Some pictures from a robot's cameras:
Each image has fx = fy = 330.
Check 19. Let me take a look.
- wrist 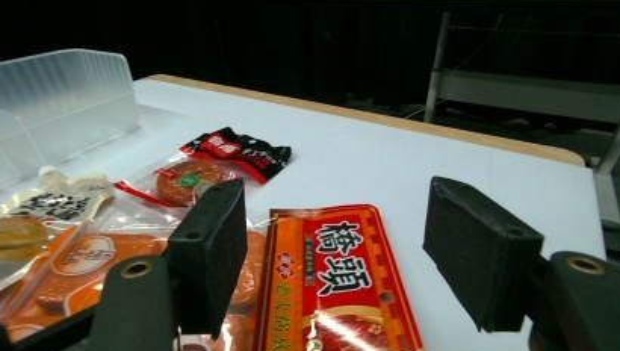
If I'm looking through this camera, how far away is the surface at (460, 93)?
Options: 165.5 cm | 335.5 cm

165.5 cm

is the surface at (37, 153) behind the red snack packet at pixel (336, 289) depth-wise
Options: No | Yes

Yes

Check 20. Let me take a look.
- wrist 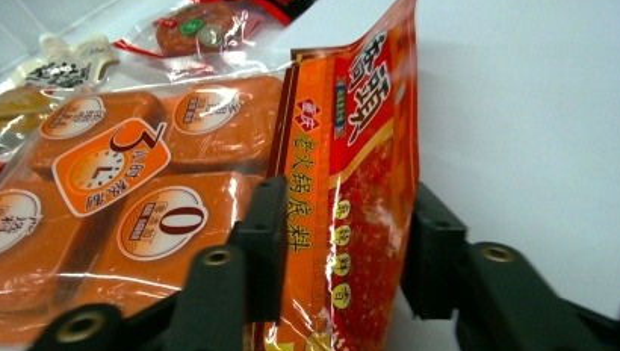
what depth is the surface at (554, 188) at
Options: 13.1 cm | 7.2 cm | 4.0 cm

13.1 cm

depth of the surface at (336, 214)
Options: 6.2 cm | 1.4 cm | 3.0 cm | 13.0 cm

13.0 cm

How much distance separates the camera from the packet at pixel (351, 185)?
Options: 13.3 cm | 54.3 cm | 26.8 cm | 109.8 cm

13.3 cm

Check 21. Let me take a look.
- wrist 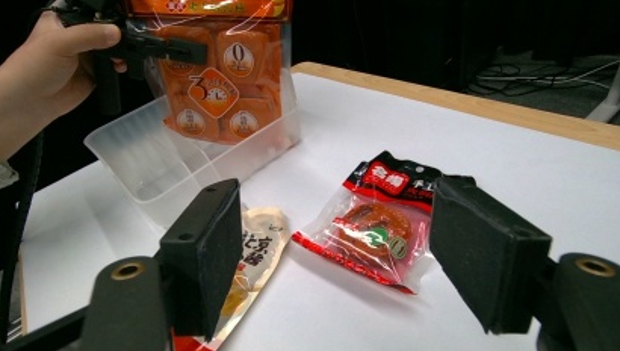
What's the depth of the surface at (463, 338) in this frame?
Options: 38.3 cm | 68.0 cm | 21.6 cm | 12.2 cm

21.6 cm

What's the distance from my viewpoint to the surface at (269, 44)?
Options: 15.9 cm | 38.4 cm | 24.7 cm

38.4 cm

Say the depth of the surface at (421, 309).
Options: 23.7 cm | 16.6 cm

23.7 cm

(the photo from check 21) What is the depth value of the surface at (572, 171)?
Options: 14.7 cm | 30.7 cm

30.7 cm

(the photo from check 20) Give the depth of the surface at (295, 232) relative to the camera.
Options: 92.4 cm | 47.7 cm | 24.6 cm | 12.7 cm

12.7 cm

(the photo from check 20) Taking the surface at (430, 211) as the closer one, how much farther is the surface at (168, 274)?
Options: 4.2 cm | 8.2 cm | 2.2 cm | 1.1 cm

4.2 cm

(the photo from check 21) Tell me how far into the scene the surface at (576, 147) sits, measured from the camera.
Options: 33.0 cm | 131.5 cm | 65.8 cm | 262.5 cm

33.0 cm

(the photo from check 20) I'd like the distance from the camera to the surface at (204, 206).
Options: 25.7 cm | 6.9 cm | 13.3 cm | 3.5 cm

13.3 cm

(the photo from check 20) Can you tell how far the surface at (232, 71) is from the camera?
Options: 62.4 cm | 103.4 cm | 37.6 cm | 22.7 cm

22.7 cm

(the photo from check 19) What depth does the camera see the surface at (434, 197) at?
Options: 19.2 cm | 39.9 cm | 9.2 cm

9.2 cm

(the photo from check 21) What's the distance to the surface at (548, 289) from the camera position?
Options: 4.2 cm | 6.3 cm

6.3 cm

